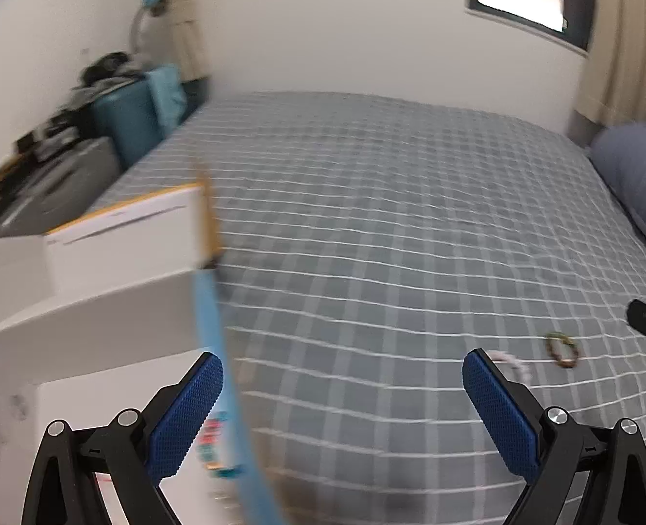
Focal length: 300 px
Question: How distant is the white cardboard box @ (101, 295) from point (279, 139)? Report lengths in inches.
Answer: 26.8

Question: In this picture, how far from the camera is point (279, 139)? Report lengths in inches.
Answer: 31.0

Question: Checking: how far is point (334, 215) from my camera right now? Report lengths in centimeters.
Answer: 52.1

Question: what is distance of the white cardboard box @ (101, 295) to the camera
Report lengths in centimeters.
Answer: 22.2

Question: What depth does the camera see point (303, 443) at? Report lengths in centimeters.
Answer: 24.1

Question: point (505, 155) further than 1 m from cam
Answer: Nope.

